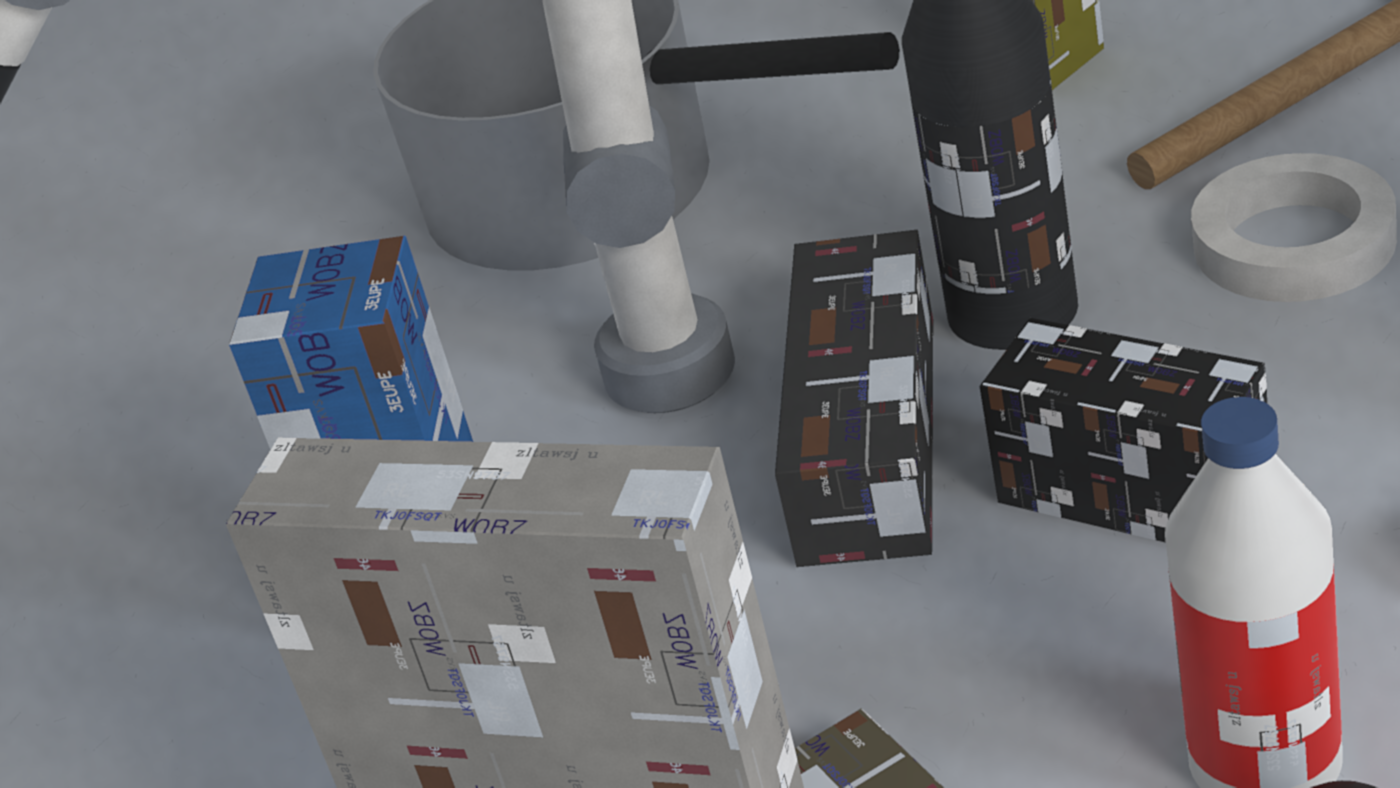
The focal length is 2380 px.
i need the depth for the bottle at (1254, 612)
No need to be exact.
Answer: 1.0m
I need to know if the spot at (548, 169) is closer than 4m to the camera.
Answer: yep
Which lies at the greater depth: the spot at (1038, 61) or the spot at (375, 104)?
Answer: the spot at (375, 104)
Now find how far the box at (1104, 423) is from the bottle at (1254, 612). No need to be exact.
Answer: 0.2m
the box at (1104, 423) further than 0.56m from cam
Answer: yep
